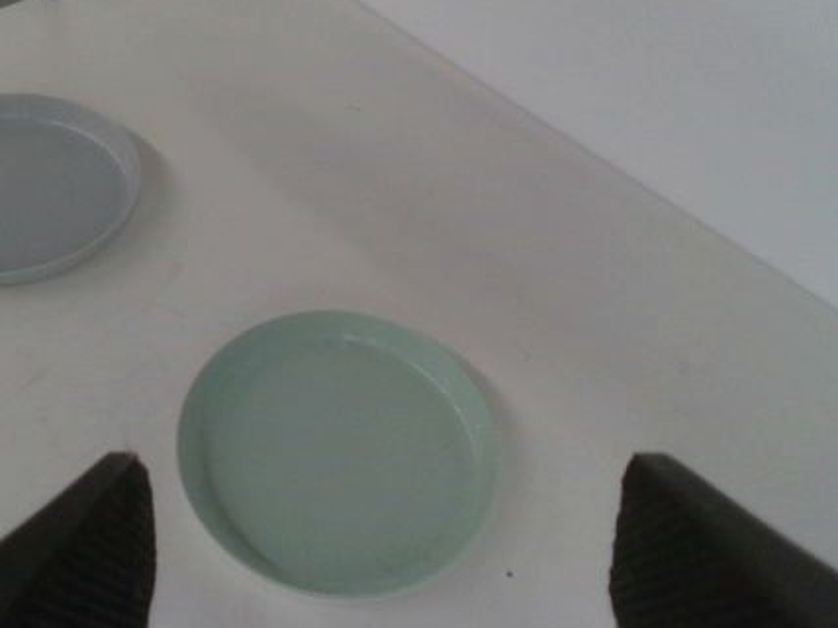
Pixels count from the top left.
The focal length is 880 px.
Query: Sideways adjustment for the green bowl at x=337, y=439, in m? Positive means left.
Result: +0.013
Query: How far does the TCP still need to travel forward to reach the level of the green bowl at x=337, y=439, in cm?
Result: 36.3
